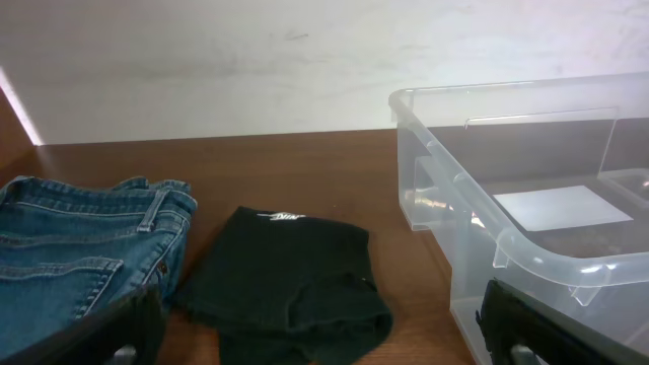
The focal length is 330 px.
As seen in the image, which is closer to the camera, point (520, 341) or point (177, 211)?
point (520, 341)

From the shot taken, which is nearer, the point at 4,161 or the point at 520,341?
the point at 520,341

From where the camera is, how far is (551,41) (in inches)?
22.08

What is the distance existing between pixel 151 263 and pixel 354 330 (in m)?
0.182

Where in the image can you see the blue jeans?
(81,243)

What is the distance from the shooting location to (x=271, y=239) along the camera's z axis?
0.324 metres

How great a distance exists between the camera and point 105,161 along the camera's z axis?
57.2 centimetres

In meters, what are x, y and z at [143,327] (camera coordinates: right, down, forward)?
(-0.047, 0.038, 0.085)

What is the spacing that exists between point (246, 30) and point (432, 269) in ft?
1.546

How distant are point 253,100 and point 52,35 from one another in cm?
34.6

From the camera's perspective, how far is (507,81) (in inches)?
23.54

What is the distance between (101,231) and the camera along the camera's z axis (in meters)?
0.341

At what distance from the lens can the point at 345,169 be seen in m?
0.510

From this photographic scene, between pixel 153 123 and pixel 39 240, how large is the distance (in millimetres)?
352

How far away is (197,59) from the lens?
570 mm

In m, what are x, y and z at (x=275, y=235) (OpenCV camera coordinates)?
(-0.050, 0.052, 0.328)

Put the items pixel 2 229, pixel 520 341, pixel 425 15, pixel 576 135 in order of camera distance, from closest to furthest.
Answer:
pixel 520 341 < pixel 2 229 < pixel 576 135 < pixel 425 15

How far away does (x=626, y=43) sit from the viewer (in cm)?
56.3

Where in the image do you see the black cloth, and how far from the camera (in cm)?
(289, 284), 27.6 cm
